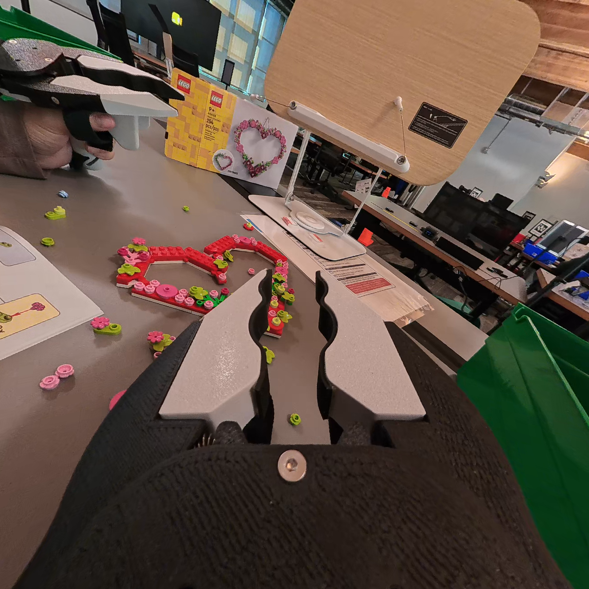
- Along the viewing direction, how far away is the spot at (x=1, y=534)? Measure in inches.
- Approximately 3.7 inches
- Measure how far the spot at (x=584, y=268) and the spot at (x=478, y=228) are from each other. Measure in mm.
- Approximately 932 millimetres
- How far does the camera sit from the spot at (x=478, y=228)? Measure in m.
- Approximately 2.736 metres
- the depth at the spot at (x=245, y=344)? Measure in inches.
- Approximately 3.3 inches
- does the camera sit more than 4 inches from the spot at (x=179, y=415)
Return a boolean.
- False
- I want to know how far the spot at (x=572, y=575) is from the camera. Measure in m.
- Approximately 0.094 metres
